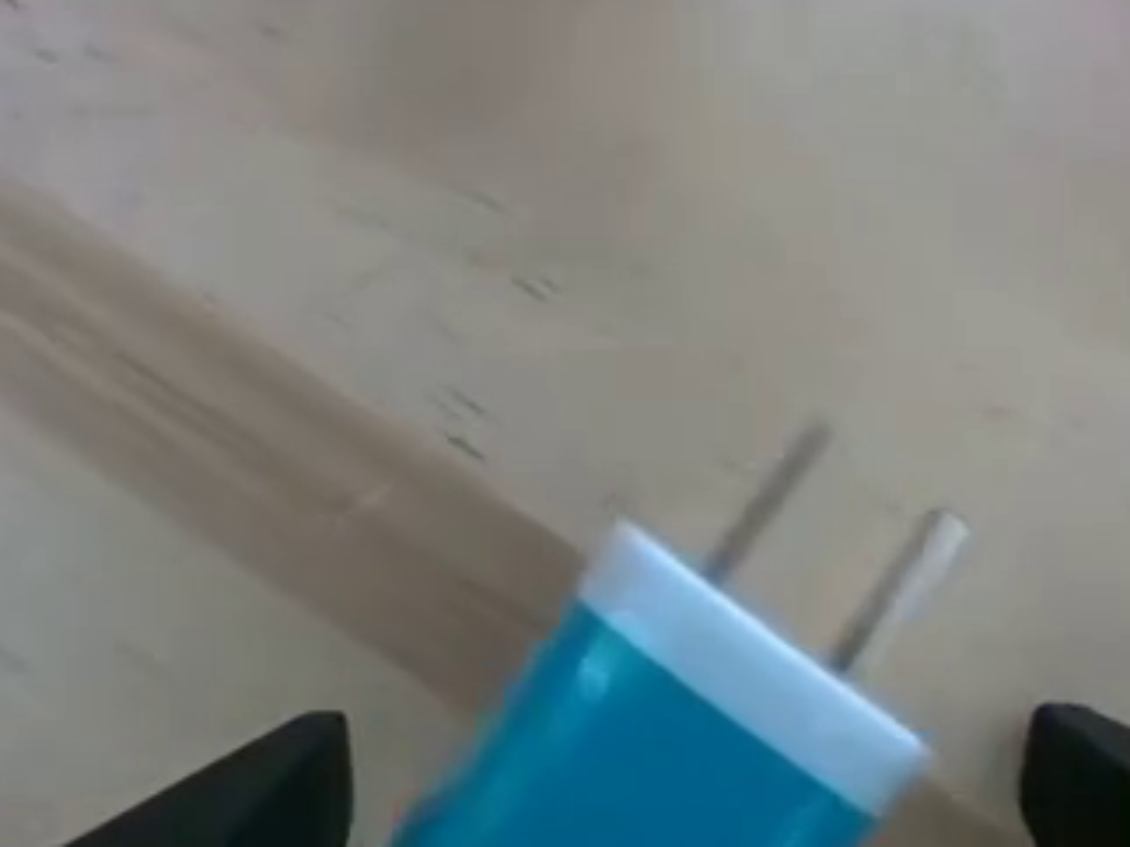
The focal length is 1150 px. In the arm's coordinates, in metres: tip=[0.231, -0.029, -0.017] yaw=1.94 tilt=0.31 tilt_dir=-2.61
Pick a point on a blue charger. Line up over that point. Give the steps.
Blue charger: pixel (634, 834)
Spot straight below the gripper: (721, 768)
Offset right in the picture ≈ -0.007 m
Offset up in the picture ≈ -0.002 m
Picture right, in the arm's axes = (cos(yaw), sin(yaw)) = (cos(1.94), sin(1.94)) = (-0.361, 0.933)
Picture up, in the arm's axes = (-sin(yaw), cos(yaw)) = (-0.933, -0.361)
Move = offset right × picture right + offset up × picture up = -0.007 × (-0.361, 0.933) + (-0.002) × (-0.933, -0.361) = (0.004, -0.006) m
New position = tip + move = (0.231, -0.029) + (0.004, -0.006) = (0.235, -0.035) m
Length of the move = √(0.004² + (-0.006)²) = 0.007 m
Already lined up (within 0.02 m)? 0.007 < 0.02, so yes
